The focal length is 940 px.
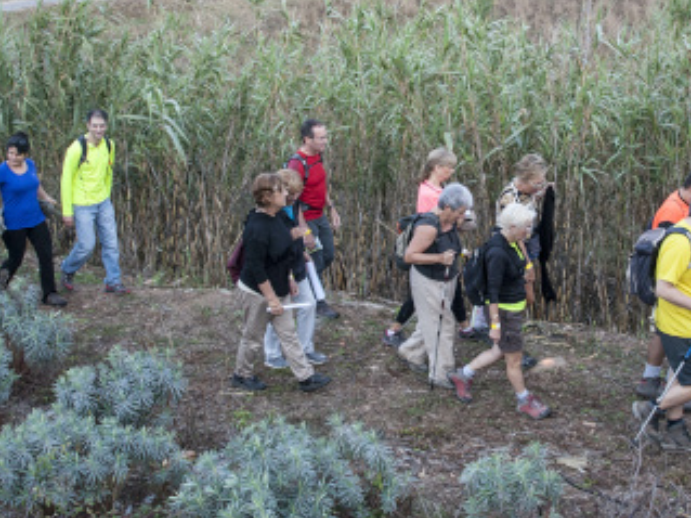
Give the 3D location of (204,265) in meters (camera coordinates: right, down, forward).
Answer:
(-1.19, 0.05, 8.32)

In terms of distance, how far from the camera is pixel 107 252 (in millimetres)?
7534

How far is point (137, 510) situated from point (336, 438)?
0.99 m

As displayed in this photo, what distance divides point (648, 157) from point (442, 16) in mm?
2542

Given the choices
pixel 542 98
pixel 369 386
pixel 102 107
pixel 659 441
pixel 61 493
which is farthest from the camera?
pixel 102 107

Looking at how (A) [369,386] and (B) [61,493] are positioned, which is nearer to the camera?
(B) [61,493]

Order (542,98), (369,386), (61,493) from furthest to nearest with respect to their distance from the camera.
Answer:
1. (542,98)
2. (369,386)
3. (61,493)

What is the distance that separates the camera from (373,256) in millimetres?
7776

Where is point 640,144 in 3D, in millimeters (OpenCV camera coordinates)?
(2185, -851, 6760)

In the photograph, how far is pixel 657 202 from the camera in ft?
22.5

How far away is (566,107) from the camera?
6.97 m

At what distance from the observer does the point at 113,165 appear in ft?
26.1

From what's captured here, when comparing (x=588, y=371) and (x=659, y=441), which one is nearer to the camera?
(x=659, y=441)

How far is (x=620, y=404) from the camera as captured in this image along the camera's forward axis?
5.64 meters

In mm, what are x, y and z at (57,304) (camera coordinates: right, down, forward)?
(-2141, 334, 7447)

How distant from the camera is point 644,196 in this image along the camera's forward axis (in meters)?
6.90

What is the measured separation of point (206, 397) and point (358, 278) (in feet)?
7.30

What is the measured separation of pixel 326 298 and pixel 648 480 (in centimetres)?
318

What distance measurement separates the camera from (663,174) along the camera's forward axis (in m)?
6.73

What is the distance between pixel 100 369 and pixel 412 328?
7.38 feet

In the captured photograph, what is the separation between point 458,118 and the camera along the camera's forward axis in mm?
7405

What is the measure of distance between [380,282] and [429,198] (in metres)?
2.16

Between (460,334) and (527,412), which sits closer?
(527,412)
